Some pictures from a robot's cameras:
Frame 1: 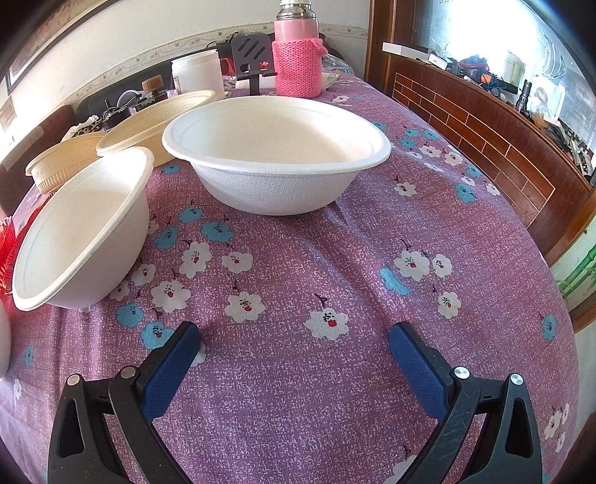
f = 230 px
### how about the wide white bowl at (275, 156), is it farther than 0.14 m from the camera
yes

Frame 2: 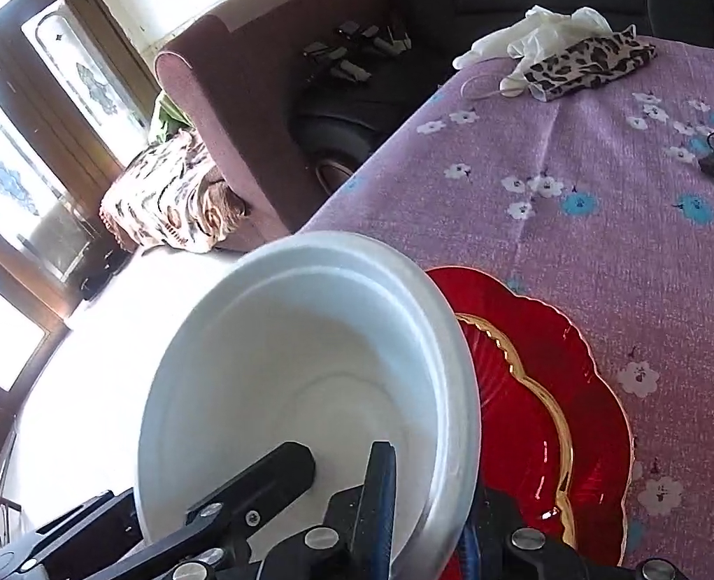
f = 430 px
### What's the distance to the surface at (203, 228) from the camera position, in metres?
It's 1.653 m away.

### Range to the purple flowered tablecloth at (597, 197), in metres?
About 0.257 m from the camera.

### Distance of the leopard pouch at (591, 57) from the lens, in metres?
0.343 m or so.

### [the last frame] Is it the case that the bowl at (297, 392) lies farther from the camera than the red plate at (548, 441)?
yes

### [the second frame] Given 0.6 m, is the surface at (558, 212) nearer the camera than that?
yes

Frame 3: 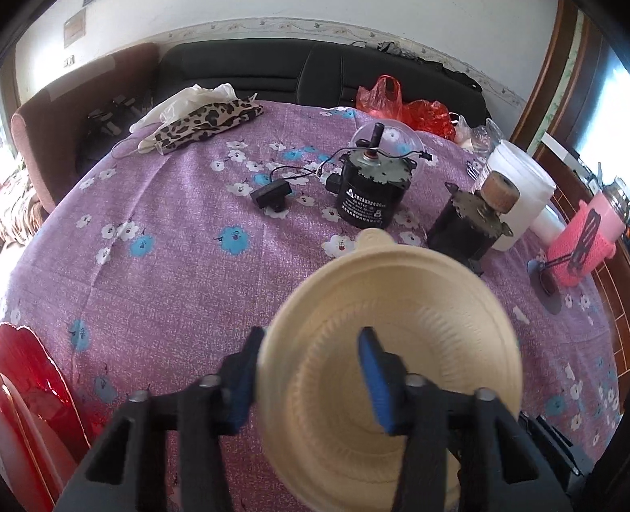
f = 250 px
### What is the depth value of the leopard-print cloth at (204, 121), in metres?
Estimated at 0.286 m.

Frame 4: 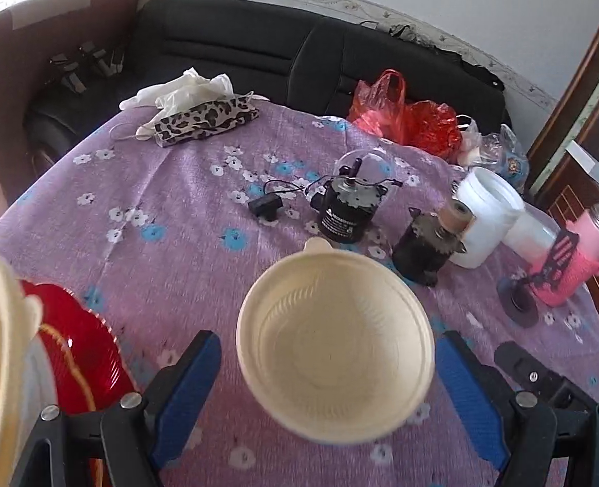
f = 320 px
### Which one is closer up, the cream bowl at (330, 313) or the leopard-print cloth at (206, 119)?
Looks like the cream bowl.

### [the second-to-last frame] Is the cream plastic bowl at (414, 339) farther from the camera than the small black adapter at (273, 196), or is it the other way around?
It's the small black adapter.

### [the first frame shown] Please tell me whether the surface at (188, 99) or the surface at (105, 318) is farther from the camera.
Looks like the surface at (188, 99).

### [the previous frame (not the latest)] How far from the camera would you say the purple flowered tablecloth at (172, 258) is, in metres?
0.173 m.

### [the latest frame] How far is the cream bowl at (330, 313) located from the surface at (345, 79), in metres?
Just about 1.172 m.

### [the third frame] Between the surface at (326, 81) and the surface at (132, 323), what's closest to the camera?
Looks like the surface at (132, 323).

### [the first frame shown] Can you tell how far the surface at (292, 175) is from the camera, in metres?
Roughly 0.092 m.

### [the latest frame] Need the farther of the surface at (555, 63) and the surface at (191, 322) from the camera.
It would be the surface at (555, 63).

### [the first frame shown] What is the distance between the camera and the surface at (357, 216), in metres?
Looks like 0.160 m.

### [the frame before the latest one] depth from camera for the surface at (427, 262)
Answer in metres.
Approximately 0.120 m.

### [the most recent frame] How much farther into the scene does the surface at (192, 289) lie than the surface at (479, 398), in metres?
By about 0.192 m.

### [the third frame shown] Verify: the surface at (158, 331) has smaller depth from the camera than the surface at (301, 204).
yes

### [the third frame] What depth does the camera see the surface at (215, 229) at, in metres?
0.196 m or so.

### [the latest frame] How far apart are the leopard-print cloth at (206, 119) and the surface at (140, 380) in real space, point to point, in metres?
Roughly 0.359 m in a straight line.

